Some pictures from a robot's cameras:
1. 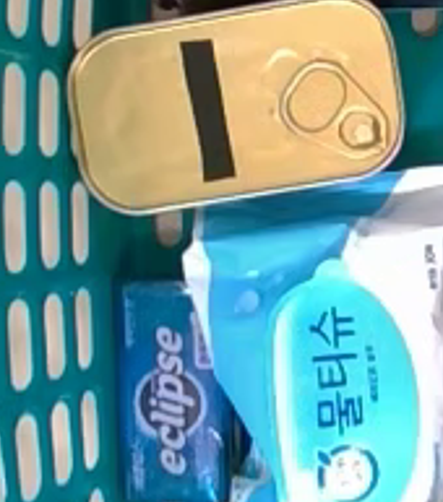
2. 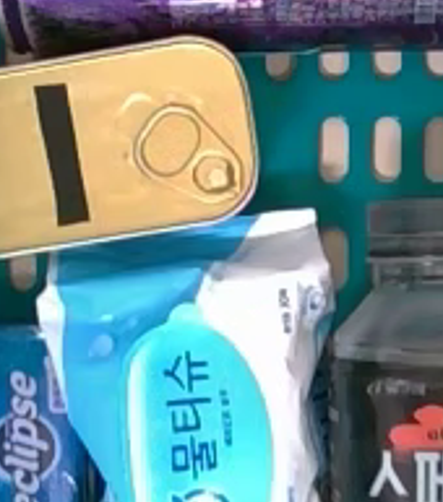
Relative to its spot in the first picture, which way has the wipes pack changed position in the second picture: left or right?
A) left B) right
A) left
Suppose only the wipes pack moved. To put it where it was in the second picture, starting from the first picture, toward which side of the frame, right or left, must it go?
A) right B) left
B) left
